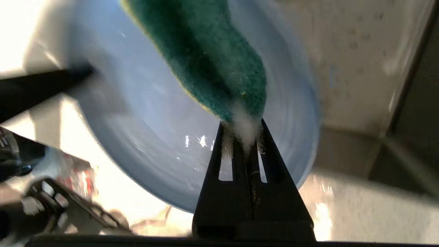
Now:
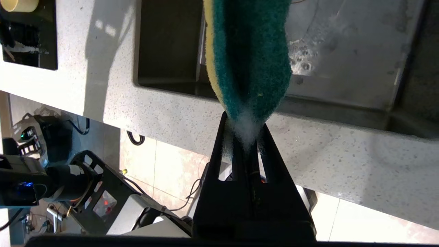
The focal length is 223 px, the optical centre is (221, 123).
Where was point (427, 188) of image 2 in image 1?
out of view
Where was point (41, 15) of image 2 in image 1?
out of view
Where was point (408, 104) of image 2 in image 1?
[406, 134]
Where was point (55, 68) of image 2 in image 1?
out of view
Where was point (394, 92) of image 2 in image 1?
[389, 115]
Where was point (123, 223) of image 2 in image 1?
out of view
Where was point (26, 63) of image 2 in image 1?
out of view
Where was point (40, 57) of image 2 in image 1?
out of view
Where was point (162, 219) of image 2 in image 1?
out of view
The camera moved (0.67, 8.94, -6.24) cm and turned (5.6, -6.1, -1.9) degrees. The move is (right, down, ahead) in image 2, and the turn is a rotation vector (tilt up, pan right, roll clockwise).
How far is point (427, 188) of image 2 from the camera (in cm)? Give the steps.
In image 1: out of view, so can't triangulate
Depth ≈ 25.7 cm
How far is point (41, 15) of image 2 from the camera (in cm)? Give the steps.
In image 1: out of view, so can't triangulate
Depth ≈ 59.2 cm
